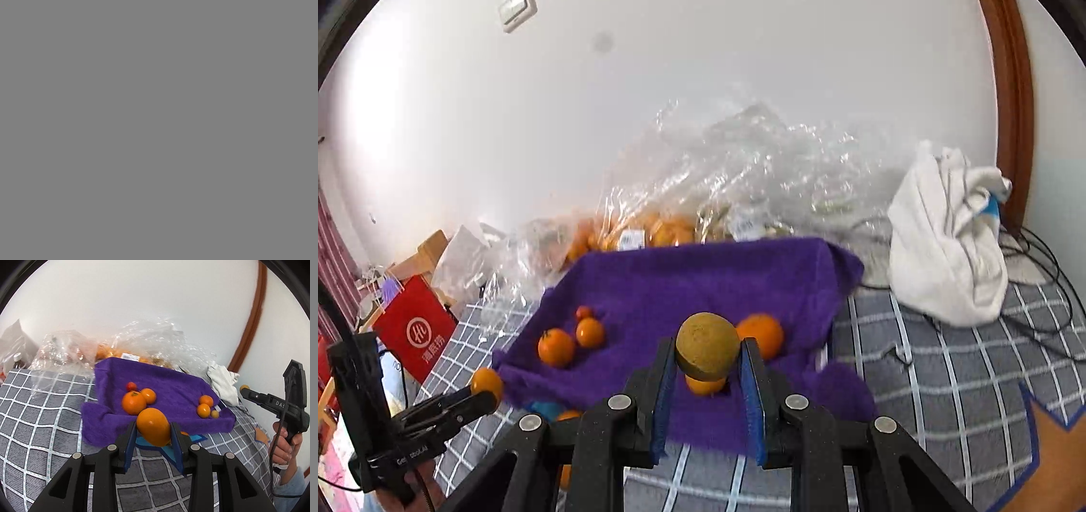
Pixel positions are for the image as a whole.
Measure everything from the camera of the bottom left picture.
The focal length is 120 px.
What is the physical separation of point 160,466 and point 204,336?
565mm

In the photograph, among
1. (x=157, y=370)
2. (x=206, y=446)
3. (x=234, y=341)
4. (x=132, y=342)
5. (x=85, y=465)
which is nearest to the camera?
(x=85, y=465)

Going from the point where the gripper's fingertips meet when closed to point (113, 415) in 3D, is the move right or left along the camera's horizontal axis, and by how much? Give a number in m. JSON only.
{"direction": "left", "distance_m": 0.051}

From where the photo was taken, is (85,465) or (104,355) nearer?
(85,465)

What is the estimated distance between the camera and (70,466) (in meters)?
0.051

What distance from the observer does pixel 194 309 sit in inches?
15.67

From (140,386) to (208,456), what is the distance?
0.241 m

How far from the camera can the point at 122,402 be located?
20.0 centimetres

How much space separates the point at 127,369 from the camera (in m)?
0.305

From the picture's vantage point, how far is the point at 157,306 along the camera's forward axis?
36.1cm

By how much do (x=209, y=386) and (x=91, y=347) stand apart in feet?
1.307

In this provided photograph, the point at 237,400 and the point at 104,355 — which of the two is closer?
the point at 104,355

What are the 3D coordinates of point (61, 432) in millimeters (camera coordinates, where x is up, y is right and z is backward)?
(-53, -130, -126)

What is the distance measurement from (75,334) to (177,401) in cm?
34.4

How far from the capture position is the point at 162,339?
1.378 feet

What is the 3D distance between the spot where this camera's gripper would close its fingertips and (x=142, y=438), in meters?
0.060

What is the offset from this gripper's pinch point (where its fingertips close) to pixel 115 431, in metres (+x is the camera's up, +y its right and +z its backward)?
(-0.013, -0.048, -0.012)

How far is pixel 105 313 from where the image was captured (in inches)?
12.85

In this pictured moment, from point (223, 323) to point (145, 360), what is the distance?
484 millimetres

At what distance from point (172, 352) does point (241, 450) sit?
39.9 centimetres

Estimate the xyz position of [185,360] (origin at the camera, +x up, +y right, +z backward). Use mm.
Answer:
(139, 128, -454)

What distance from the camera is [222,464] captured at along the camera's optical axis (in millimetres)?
61

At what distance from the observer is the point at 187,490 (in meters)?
0.122

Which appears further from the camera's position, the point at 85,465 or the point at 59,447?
the point at 59,447

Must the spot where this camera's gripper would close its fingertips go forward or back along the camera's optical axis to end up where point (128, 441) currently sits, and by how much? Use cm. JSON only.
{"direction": "back", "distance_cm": 4.5}

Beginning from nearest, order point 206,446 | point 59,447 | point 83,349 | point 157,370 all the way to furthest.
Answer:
point 59,447
point 206,446
point 83,349
point 157,370

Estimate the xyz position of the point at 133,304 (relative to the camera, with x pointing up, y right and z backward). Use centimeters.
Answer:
(32.1, -7.2, -33.6)
